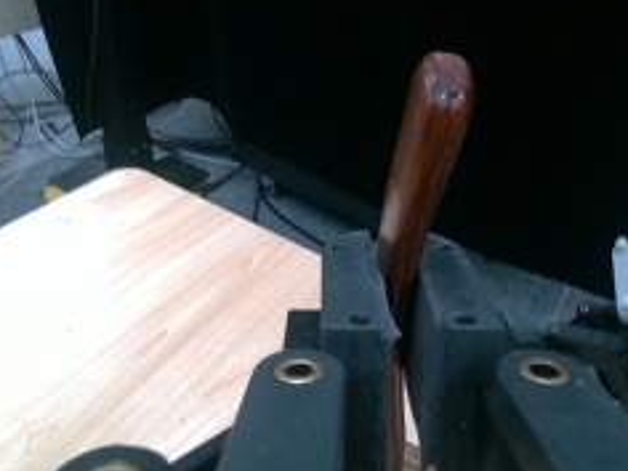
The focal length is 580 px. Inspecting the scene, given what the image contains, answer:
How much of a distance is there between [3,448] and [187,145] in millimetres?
1407

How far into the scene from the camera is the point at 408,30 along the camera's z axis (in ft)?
3.72

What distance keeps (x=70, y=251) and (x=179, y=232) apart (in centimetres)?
8.5

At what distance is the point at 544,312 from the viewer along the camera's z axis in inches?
50.13

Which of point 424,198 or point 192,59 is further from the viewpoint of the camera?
point 192,59

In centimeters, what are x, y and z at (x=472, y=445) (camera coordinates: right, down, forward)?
(2.2, 3.0, 8.0)

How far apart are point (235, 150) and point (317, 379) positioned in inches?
62.36

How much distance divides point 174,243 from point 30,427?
0.18 meters

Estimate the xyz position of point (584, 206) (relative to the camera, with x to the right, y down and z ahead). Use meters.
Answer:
(0.523, -0.057, 1.102)

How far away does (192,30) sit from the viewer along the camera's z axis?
1.48 meters

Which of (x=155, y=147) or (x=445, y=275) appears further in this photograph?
(x=155, y=147)

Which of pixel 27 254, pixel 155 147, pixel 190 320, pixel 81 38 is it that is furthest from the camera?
pixel 155 147

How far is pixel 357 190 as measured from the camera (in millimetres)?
1420

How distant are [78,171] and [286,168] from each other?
0.56m

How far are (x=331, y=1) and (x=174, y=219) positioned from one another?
33.89 inches

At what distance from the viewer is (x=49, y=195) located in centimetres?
148.5

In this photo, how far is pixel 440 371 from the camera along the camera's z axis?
0.08 m

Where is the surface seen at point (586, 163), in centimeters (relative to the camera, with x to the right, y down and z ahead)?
(50.7, -13.3, 105.8)

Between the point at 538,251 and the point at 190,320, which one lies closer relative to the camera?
the point at 190,320

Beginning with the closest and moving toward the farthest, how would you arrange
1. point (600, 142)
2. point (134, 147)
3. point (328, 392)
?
point (328, 392)
point (600, 142)
point (134, 147)

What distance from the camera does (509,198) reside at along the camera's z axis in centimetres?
118.6

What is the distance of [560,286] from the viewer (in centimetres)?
134.3

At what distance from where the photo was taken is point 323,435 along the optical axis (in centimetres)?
6.0
